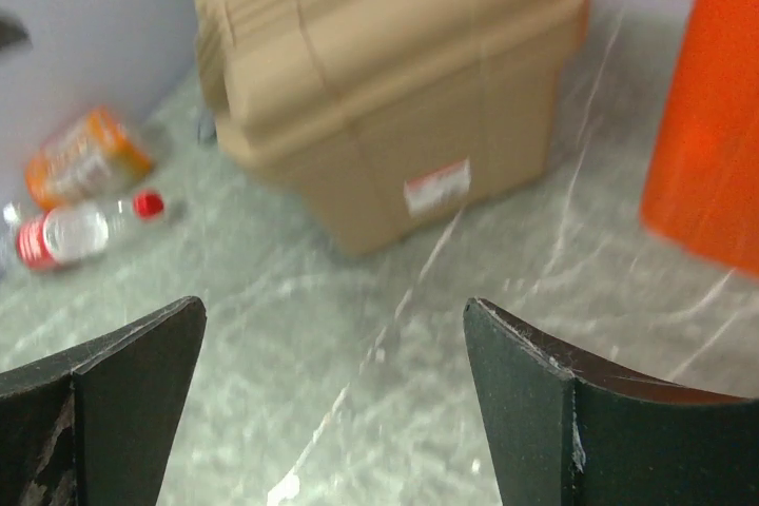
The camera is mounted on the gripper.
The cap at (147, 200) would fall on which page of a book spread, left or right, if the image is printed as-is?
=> left
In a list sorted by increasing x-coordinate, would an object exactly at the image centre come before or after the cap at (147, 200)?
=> after
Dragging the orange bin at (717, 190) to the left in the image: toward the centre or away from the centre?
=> toward the centre
